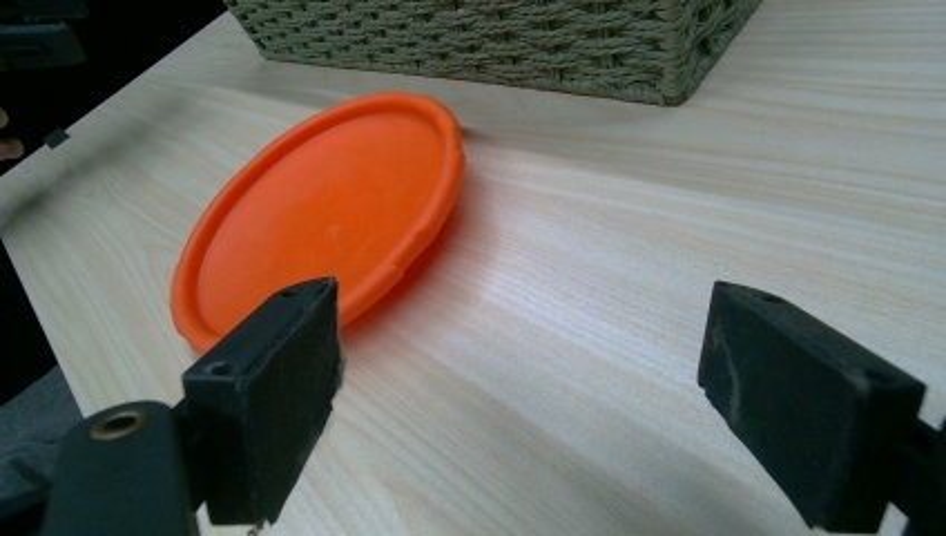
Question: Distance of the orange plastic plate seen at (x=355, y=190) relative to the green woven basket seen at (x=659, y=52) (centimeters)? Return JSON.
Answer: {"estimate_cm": 14.6}

